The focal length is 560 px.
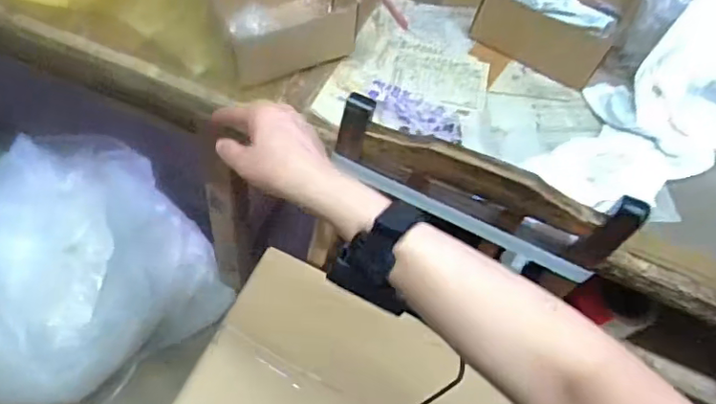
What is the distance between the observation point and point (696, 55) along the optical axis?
868 mm

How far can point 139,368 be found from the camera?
53.76 inches

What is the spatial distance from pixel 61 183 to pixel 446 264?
56.32 inches

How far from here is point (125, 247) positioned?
1.09 meters

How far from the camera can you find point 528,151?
2.852 feet

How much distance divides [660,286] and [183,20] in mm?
788

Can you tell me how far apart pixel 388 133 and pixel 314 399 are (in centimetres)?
42.1

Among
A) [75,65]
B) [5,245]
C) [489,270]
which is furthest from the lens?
[5,245]

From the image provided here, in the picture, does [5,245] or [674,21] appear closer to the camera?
[674,21]

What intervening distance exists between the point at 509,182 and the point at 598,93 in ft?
1.15

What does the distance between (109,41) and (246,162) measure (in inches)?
21.71

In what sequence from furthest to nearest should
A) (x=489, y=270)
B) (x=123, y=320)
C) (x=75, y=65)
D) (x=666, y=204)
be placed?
(x=123, y=320), (x=75, y=65), (x=666, y=204), (x=489, y=270)

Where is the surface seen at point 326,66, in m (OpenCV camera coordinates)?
(-0.055, -0.202, 0.877)

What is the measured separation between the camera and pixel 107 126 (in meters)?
1.59

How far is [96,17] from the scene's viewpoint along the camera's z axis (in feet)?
2.93

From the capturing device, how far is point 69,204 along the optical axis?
1464mm

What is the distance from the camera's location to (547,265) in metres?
0.78

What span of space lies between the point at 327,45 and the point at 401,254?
0.54 metres

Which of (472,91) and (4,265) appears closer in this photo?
(472,91)

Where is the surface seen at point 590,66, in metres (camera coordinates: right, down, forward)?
(0.332, -0.194, 0.919)

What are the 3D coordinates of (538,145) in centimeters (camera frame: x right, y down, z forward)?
(25.2, -7.6, 87.8)

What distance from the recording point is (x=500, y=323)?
366 millimetres
